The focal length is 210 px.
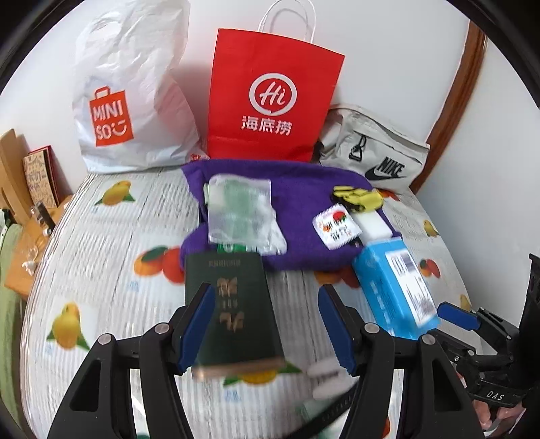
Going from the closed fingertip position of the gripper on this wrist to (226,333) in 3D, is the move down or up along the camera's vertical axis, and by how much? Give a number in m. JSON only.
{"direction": "down", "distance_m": 0.046}

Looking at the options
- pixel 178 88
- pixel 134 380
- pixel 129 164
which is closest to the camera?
pixel 134 380

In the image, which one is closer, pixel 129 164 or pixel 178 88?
pixel 178 88

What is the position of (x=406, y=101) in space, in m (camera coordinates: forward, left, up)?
(0.423, -0.422, 0.403)

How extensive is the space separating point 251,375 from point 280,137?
39.9 cm

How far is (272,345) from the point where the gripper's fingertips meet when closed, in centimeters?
6.3

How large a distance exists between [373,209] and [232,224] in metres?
0.239

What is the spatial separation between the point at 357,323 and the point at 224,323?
0.115 metres

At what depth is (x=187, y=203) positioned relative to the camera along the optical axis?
314mm

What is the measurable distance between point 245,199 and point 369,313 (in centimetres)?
24.2

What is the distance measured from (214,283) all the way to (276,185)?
251 millimetres

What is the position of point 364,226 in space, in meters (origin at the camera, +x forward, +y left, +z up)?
(0.315, -0.161, 0.014)

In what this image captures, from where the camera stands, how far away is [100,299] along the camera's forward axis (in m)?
0.186

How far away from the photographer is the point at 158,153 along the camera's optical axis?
1.025 feet

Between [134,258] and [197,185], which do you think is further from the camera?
[197,185]

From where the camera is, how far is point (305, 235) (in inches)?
12.53

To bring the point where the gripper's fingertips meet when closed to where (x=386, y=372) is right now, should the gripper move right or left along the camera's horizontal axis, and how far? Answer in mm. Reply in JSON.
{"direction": "right", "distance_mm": 40}

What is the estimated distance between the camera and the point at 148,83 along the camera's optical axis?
20.0cm

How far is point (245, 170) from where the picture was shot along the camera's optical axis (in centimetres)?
36.2

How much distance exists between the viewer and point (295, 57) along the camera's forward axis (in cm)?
25.5

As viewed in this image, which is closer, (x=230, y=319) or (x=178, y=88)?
(x=230, y=319)

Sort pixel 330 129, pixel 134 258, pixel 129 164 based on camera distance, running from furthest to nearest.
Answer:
pixel 330 129
pixel 129 164
pixel 134 258

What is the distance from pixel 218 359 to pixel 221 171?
295mm

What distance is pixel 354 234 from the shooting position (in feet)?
1.014

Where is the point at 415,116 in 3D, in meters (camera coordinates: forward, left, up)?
(0.461, -0.483, 0.383)

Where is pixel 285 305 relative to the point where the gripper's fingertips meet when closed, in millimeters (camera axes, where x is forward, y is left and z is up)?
(116, -24, -53)

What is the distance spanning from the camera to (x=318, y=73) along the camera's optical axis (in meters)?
0.279
